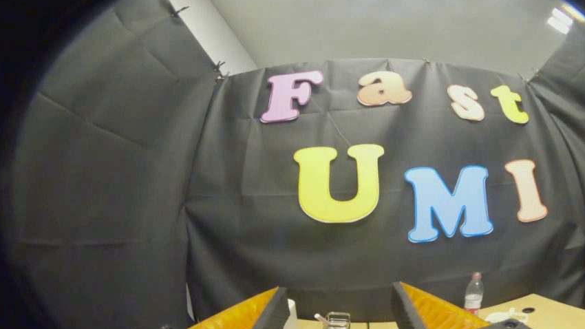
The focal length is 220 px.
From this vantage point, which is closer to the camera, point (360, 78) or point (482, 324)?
point (482, 324)

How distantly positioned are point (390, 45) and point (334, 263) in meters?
2.544

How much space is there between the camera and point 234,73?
140.9cm

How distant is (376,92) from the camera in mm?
972

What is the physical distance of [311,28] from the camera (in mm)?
2016

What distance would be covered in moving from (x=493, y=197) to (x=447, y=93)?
65.1cm

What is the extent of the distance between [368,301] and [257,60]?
301.4cm

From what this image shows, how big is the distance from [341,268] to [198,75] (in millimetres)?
1357

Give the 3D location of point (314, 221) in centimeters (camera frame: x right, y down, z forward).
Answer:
(7.9, 23.7, 78.4)

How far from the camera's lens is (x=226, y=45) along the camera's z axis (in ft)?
6.447

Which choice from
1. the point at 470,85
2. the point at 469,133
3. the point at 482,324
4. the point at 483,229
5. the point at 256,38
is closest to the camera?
the point at 482,324

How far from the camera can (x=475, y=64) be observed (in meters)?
1.711

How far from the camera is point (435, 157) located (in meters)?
0.765

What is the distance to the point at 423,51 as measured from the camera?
1897 mm

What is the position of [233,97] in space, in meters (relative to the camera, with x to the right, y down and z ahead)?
(-0.358, -0.452, 1.220)

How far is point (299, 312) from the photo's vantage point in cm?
66.8

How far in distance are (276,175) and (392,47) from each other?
2.272 metres

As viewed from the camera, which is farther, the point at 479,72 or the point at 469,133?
the point at 479,72

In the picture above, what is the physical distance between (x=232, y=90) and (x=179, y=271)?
3.705 ft

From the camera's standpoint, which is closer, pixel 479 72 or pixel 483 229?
pixel 483 229

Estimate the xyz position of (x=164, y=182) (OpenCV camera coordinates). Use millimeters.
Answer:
(-556, 66, 833)

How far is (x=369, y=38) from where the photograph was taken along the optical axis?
199.6 cm

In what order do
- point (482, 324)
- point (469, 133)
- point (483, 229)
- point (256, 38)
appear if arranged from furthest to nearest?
point (256, 38) → point (469, 133) → point (483, 229) → point (482, 324)
